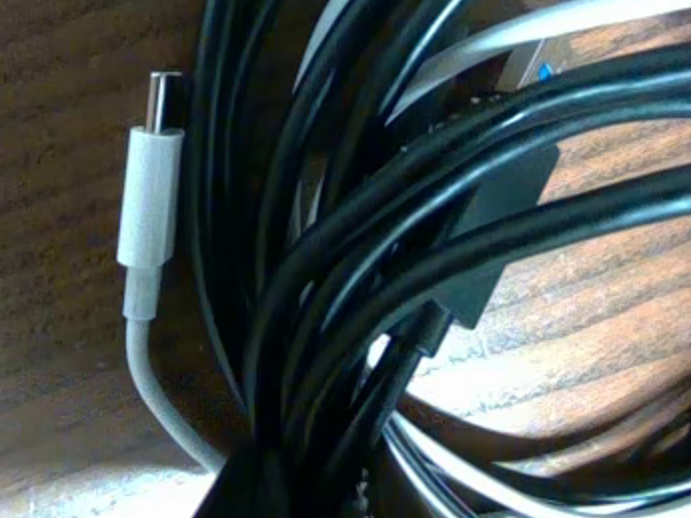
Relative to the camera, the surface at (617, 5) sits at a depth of 8.2 cm.
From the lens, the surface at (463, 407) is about 11.2 cm away.
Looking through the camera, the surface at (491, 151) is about 7.8 cm away.
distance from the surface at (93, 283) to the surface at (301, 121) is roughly 3.5 cm
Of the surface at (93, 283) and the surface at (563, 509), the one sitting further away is the surface at (563, 509).
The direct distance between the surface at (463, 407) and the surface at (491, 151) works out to 5.1 cm.
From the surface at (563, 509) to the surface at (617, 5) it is 7.8 cm.
